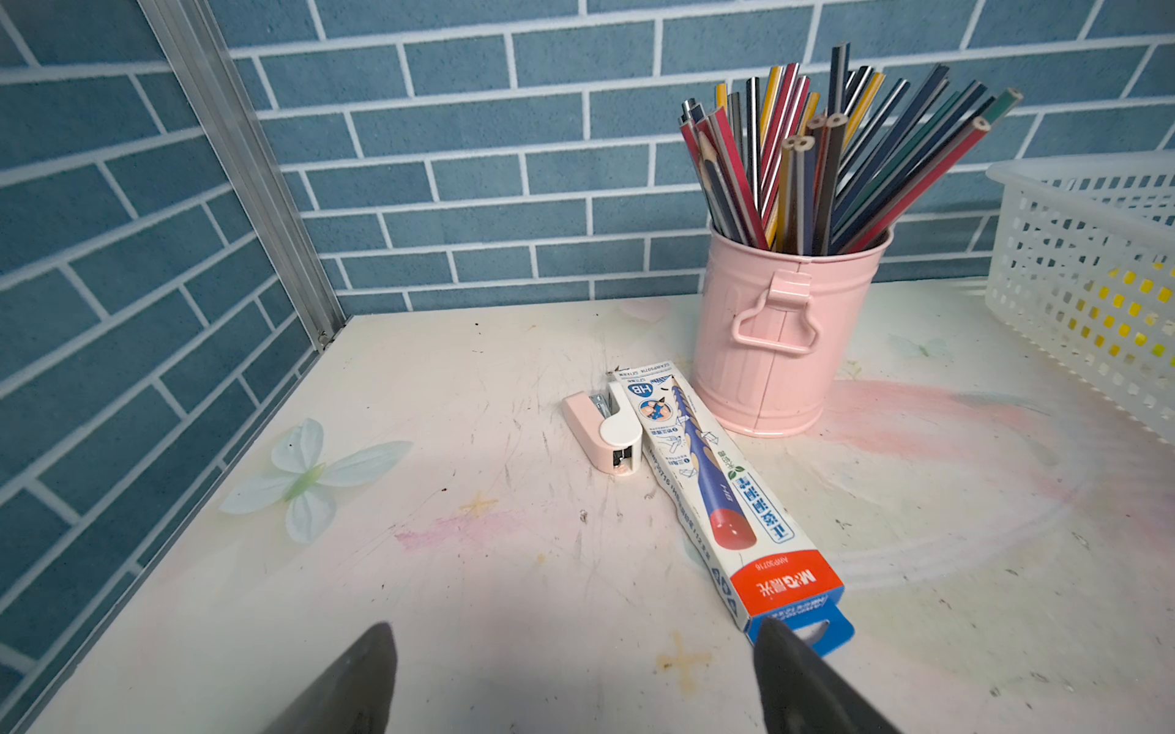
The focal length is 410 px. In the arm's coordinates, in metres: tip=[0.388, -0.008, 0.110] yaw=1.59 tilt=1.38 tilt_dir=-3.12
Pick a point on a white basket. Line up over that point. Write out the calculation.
White basket: at (1050, 281)
Where the gripper would land: below the image
Offset right in the image ≈ 0.353 m
Offset up in the image ≈ 0.240 m
Image right, in the arm's axes = (cos(yaw), sin(yaw)) = (cos(1.59), sin(1.59)) = (-0.019, 1.000)
Image up, in the arm's axes = (-sin(yaw), cos(yaw)) = (-1.000, -0.019)
Move = offset right × image right + offset up × image up = 0.353 × (-0.019, 1.000) + 0.240 × (-1.000, -0.019) = (-0.247, 0.348) m
New position = tip + move = (0.388, -0.008) + (-0.247, 0.348) = (0.141, 0.340) m
Distance to move = √((-0.247)² + 0.348²) = 0.427 m
Already lined up (within 0.02 m)? 0.427 ≥ 0.02, so no
